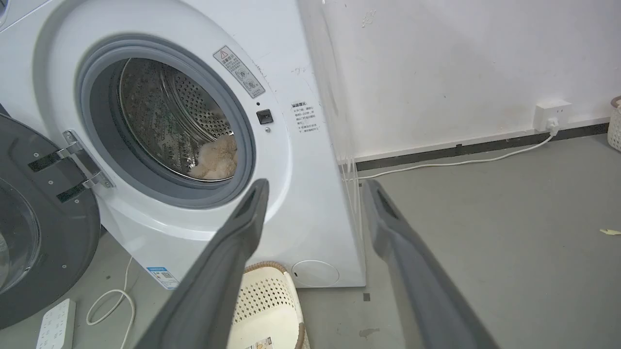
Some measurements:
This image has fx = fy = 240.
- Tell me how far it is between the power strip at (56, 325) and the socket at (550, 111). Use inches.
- Approximately 70.8 in.
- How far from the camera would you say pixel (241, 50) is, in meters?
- Approximately 0.327 m.
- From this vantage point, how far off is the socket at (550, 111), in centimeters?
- Approximately 76.2 cm.
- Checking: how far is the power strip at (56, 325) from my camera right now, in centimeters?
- Approximately 72.1 cm.
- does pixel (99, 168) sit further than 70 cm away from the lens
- No.
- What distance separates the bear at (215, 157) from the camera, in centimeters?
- Approximately 64.2 cm.
